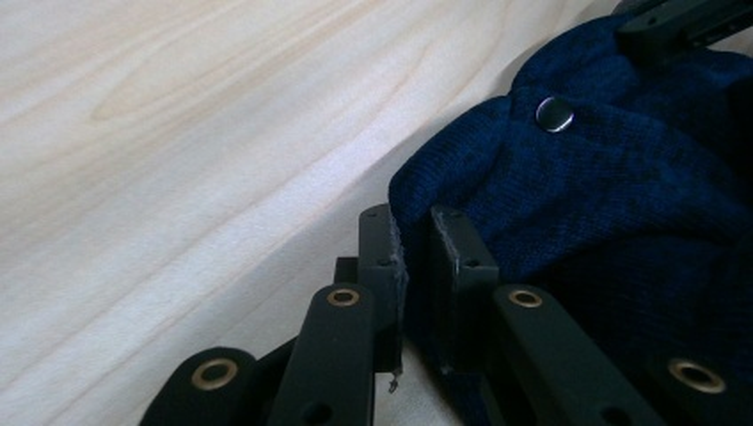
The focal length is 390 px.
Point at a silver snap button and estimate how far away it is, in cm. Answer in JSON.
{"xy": [554, 112], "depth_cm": 11.5}
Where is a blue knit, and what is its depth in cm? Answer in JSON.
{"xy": [622, 205], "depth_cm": 9.4}
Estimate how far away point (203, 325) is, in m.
0.104
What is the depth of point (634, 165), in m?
0.100
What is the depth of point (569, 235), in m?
0.093
